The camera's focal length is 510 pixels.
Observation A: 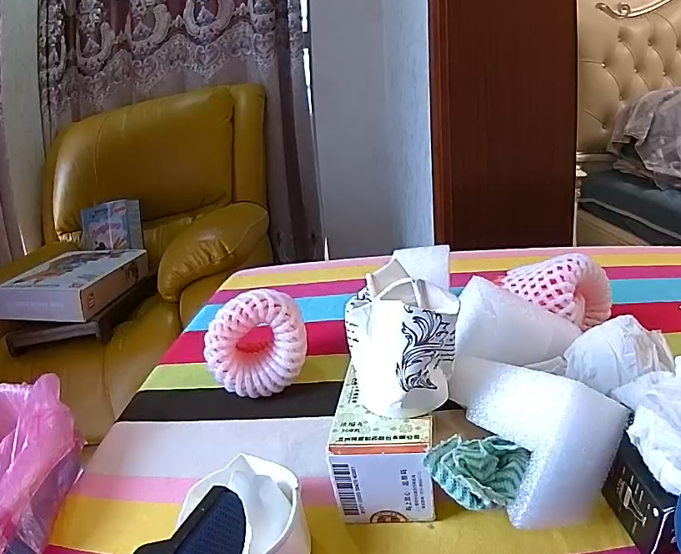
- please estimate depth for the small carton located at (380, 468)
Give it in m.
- about 0.228m
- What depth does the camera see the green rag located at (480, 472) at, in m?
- about 0.202m
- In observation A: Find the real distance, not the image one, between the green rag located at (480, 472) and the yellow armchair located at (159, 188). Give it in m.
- about 1.595m
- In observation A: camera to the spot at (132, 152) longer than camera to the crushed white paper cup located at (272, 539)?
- yes
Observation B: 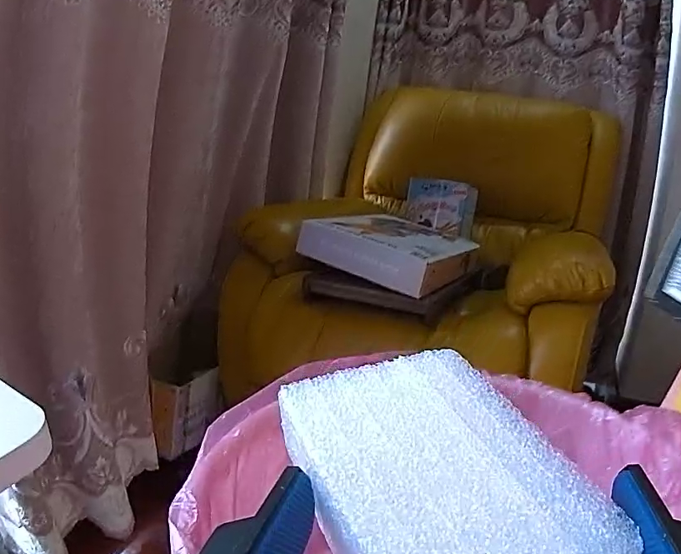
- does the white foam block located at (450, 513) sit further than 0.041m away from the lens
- yes
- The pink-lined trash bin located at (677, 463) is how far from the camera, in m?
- about 0.191m
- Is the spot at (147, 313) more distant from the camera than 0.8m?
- yes
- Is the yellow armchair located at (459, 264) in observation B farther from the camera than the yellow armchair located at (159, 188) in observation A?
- no
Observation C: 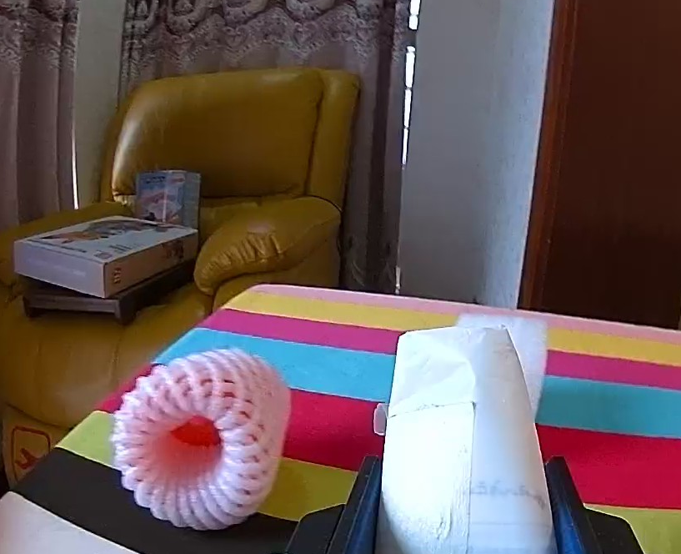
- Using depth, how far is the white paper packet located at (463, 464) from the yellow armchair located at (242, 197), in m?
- about 1.462m
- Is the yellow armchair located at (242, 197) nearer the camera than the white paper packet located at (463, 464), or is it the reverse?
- the white paper packet
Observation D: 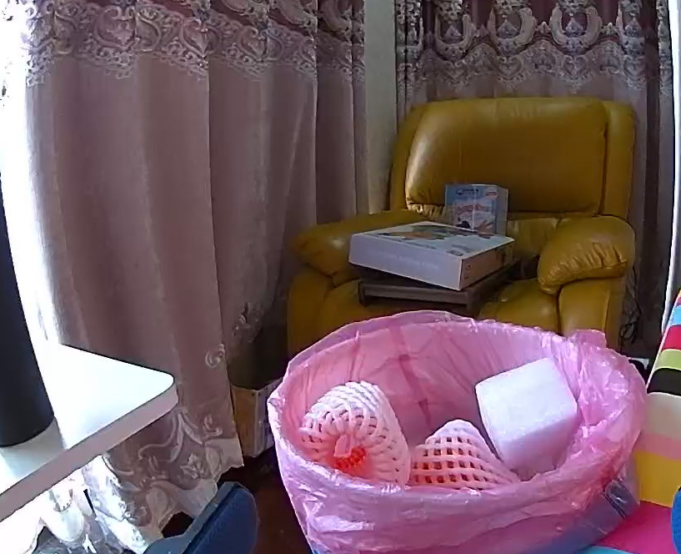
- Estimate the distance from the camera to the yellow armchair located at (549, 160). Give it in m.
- about 1.537m
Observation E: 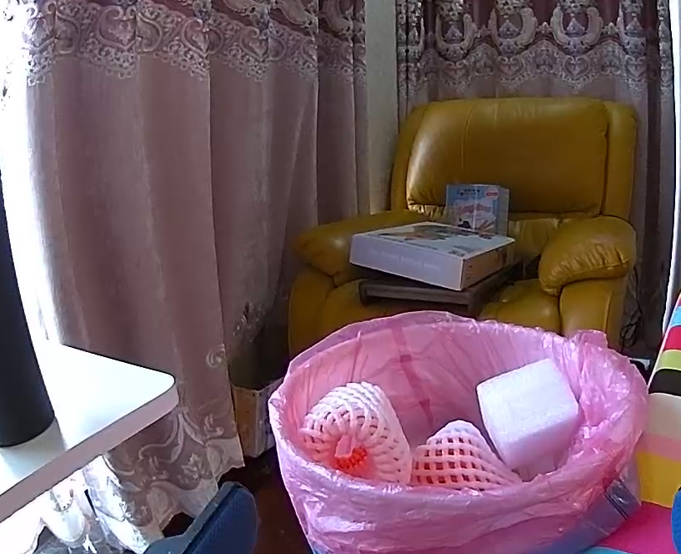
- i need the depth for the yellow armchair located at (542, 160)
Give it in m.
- about 1.548m
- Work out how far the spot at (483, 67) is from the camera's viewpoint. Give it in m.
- about 1.884m
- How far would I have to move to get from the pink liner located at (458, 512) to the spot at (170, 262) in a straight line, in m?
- about 1.008m
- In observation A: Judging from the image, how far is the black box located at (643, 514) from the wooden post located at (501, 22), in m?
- about 0.853m
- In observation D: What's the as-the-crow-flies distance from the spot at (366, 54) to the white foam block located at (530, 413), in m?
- about 1.684m
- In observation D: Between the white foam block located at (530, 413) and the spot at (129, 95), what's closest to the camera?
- the white foam block located at (530, 413)
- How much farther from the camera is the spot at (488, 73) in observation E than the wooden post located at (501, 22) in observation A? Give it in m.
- 1.071m
